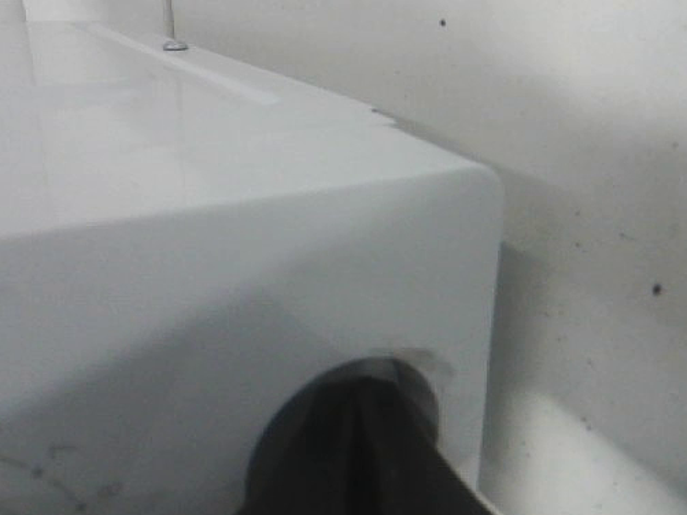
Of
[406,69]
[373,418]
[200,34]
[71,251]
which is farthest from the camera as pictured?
[200,34]

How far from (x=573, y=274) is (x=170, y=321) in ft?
0.237

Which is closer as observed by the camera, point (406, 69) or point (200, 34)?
point (406, 69)

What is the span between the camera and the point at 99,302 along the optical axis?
0.273 ft

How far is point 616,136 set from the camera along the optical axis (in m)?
0.110

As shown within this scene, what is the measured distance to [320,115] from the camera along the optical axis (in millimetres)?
138

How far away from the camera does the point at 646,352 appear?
0.111m

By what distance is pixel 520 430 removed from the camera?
0.470 feet

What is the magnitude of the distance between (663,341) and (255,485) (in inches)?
2.63

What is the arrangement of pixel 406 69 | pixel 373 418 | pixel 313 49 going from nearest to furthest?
1. pixel 373 418
2. pixel 406 69
3. pixel 313 49

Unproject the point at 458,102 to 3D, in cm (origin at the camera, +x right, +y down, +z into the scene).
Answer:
(2.4, -3.3, 14.4)

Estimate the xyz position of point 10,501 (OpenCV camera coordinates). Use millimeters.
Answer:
(-41, 30, 85)

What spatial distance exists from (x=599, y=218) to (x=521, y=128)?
24 mm

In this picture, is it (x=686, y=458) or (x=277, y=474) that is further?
(x=686, y=458)

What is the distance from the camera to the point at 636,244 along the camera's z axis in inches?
4.31

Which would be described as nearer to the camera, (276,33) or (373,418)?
(373,418)

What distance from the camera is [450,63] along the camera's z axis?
0.144m

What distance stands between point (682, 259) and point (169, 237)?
74 millimetres

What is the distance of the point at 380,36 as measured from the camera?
167mm

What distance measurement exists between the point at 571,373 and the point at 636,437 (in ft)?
0.053

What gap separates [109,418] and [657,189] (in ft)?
0.280

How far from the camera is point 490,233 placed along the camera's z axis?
0.111 metres

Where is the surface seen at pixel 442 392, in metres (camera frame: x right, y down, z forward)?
(0.017, 0.023, 0.117)
